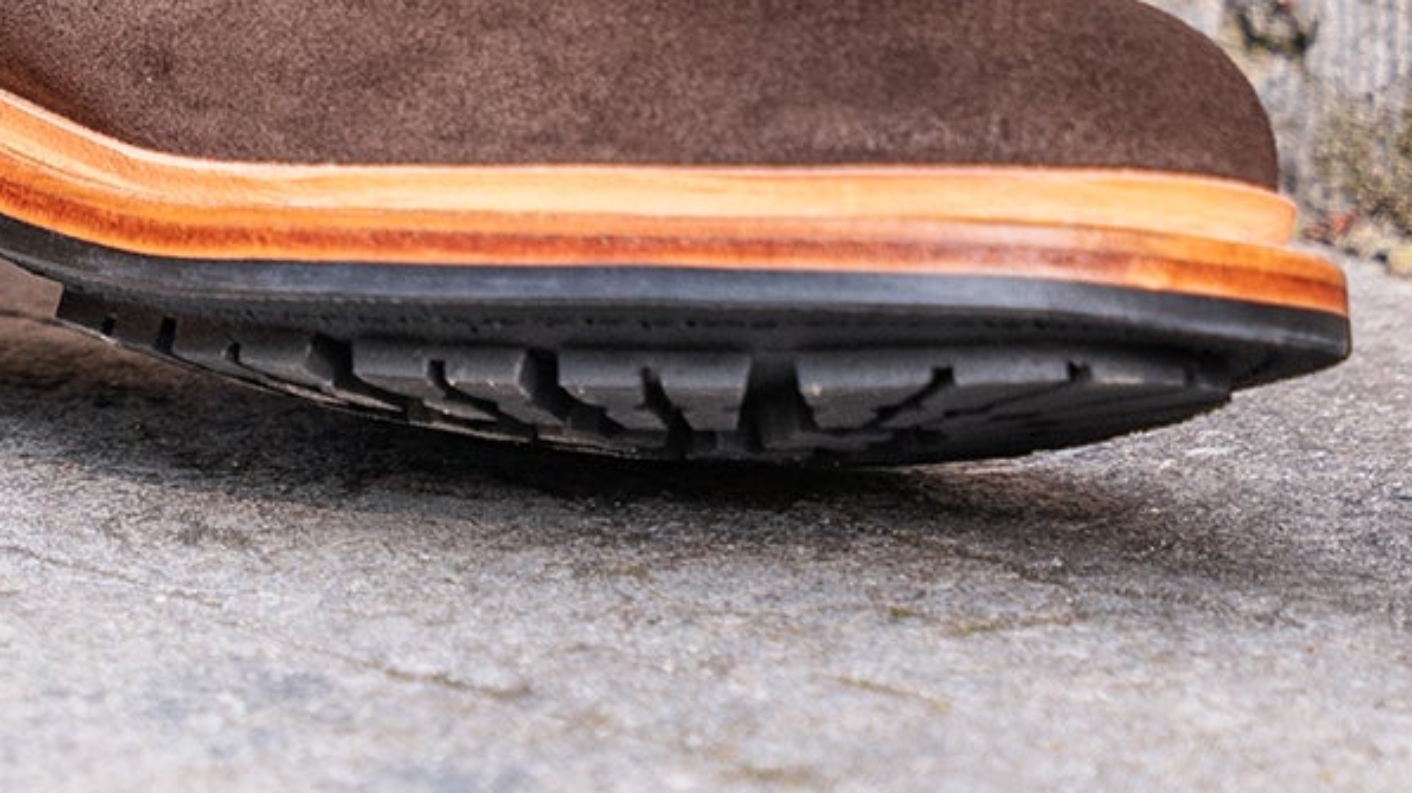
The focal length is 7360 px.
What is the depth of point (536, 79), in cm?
92.4
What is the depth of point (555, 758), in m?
0.869
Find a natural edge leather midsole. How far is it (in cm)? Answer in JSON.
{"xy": [178, 192], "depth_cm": 94.1}
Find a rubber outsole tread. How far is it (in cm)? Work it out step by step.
Location: (704, 387)
Endpoints: (65, 308), (1244, 387)
Apparent size = √((1244 - 65)² + (387 - 308)²) = 1182 px
True size ≈ 14.8 cm
Depth = focal length · true size / apparent size = 7360 · 14.8 / 1182 = 92.2 cm
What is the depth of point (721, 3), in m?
0.923
